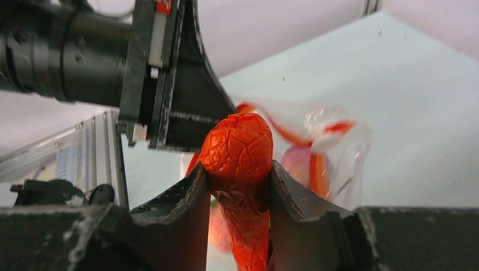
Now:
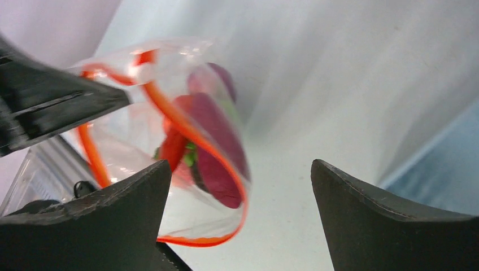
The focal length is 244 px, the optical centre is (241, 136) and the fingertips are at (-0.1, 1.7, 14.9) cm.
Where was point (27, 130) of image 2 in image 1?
[168, 133]
